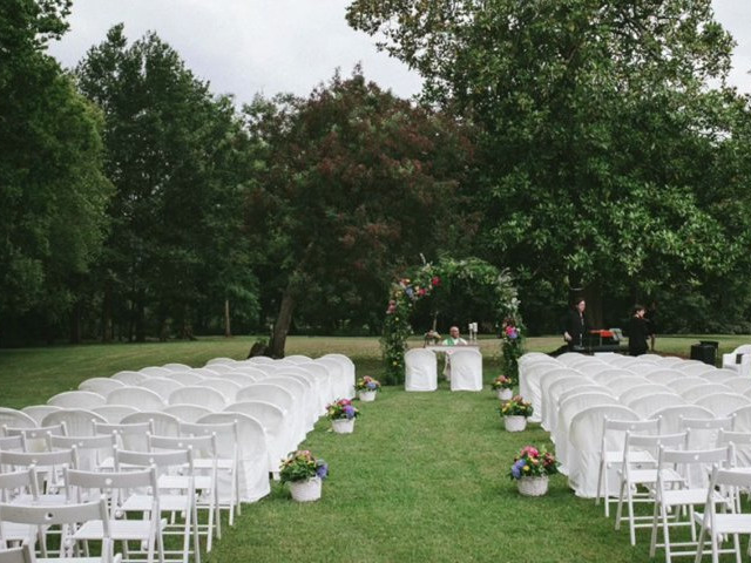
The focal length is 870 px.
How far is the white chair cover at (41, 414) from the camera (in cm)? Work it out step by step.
Edges: (20, 410), (60, 410)
True span ≈ 39.1 cm
Apparent span = 60 - 20 = 40 px
Depth = focal length * true span / apparent span = 870 * 39.1 / 40 = 850.4 cm
